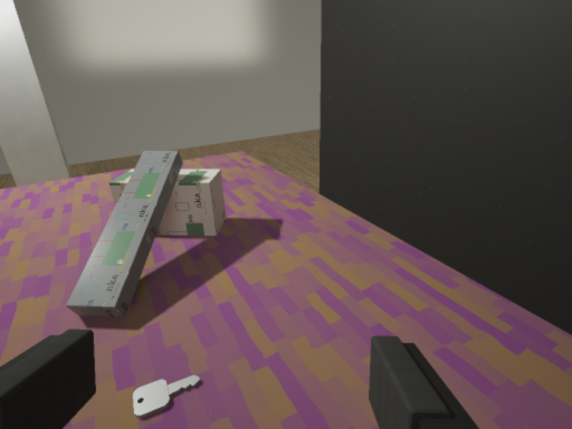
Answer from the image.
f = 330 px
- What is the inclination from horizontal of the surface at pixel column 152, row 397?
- Approx. 0°.
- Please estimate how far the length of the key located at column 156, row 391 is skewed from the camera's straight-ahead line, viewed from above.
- Approx. 65°.
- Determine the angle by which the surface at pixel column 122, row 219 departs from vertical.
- Approx. 64°.
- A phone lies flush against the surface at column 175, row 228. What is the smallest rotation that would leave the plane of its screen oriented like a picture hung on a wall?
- Approx. 0°.
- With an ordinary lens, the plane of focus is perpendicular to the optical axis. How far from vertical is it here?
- Approx. 25°.
